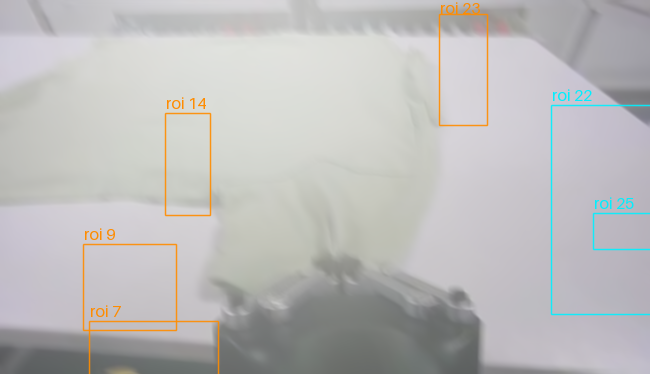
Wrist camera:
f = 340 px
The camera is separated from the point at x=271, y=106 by 0.416 metres.
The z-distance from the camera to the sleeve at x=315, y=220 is 0.265 metres.
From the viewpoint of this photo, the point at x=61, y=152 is 0.348 metres away.
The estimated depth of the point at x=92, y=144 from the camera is 0.358 metres.
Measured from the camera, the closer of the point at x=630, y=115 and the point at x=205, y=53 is the point at x=630, y=115.
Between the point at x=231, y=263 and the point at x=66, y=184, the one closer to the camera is the point at x=231, y=263.
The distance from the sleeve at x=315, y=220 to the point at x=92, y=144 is 0.270 metres.
